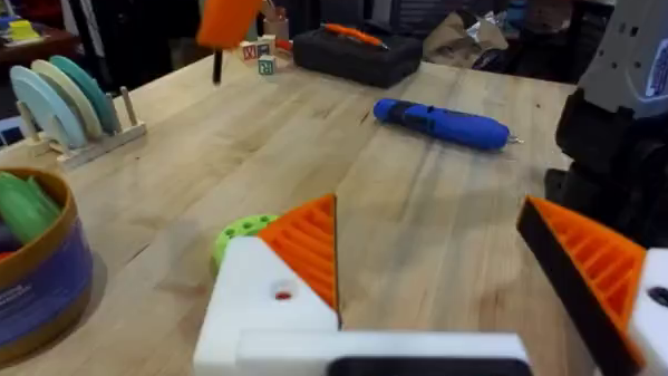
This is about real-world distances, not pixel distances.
1. What's the spatial distance between the spot at 178,147 and the spot at 278,160?
Around 145 mm.
2. What depth does the camera see the spot at 178,147 at?
Around 575 mm.
3. Estimate depth: the spot at 16,329.
Around 284 mm.
4. How far away does the spot at 531,27 sit from the point where this was shot?
Around 1791 mm.
5. Please tell me the depth of the spot at 423,164 as seen from the camera.
Around 561 mm.
6. How far back from the lens is the spot at 665,73?
Around 324 mm.
7. If you measured straight from the spot at 367,228 to the spot at 531,27 with a ruler, what would you get?
Around 1754 mm.
8. If I'm looking through this camera, how far away is the spot at 367,228?
Around 445 mm.
